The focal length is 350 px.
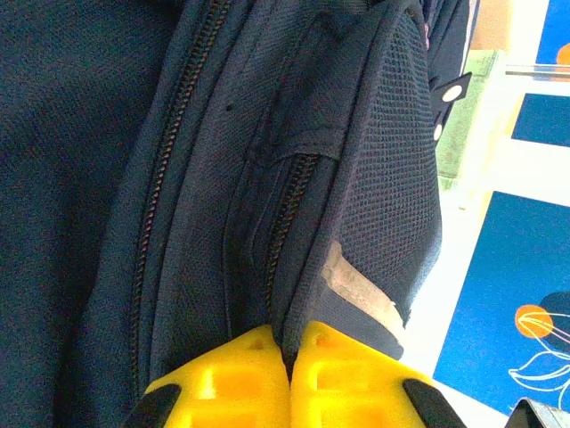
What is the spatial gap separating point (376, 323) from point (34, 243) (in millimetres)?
95

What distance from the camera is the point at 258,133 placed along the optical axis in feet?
0.28

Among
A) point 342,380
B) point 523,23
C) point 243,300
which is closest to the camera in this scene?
point 342,380

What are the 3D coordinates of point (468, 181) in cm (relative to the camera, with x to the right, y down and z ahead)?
(31.3, -5.2, 59.8)

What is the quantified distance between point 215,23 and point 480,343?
81.6 centimetres

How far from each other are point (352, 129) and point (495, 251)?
76.6cm

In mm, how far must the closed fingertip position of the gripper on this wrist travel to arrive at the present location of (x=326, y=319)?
11

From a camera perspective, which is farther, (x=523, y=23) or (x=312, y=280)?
(x=523, y=23)

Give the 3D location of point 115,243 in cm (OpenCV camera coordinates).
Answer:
(-4.0, 0.8, 8.2)

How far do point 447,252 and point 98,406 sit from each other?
77.2 centimetres

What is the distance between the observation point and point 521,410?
185 millimetres

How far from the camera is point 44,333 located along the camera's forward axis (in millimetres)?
84

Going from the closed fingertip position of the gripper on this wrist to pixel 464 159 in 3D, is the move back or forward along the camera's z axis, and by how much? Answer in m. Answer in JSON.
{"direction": "forward", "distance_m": 0.441}

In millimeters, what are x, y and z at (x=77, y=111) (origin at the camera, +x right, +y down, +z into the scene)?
(-49, -23, 82)

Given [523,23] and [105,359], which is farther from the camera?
[523,23]

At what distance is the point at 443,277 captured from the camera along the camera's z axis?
2.465 feet

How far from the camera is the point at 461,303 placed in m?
0.73

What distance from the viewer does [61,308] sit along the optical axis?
0.09m

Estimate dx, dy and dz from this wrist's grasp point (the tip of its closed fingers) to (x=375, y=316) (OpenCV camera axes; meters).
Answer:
(0.026, -0.003, 0.013)

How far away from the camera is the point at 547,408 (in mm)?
179

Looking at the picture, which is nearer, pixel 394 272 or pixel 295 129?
pixel 295 129

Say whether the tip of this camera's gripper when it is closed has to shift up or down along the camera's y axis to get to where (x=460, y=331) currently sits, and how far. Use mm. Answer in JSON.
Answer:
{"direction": "down", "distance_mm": 215}

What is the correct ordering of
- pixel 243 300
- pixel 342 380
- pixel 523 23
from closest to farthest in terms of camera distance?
pixel 342 380, pixel 243 300, pixel 523 23

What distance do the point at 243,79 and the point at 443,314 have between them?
2.597 ft

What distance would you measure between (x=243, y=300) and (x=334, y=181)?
41 mm

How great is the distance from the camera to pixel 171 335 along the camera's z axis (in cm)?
8.2

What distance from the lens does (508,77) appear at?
0.72m
